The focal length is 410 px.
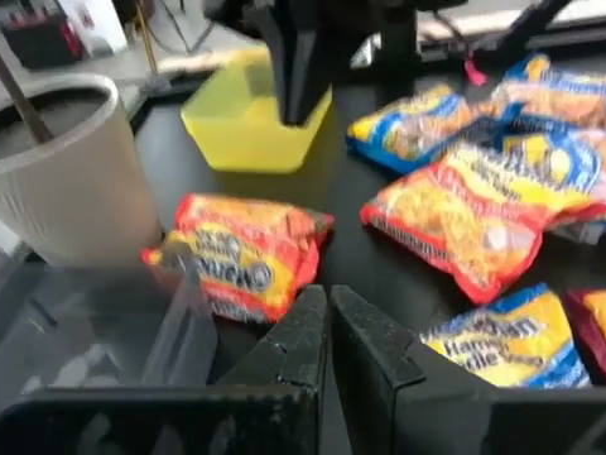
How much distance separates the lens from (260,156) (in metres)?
0.437

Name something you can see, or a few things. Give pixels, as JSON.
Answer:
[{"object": "yellow-green bin", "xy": [255, 120]}]

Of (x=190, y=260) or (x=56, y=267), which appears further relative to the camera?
(x=56, y=267)

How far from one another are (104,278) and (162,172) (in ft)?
0.666

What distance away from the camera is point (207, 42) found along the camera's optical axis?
11.326ft

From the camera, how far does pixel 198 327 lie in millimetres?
254

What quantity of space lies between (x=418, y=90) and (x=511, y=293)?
0.318 m

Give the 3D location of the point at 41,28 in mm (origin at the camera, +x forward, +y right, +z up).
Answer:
(3341, -2199, 1669)

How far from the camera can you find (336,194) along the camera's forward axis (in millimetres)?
393

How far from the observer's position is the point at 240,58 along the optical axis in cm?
54.0

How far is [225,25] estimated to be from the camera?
30.7 cm

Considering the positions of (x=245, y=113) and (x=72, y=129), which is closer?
(x=72, y=129)

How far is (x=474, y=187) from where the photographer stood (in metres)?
0.306

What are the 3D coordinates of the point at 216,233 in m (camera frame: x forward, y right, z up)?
(0.314, -0.067, -0.004)

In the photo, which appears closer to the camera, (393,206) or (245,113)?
(393,206)

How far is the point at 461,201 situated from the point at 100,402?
299mm

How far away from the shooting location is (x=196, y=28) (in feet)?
12.252
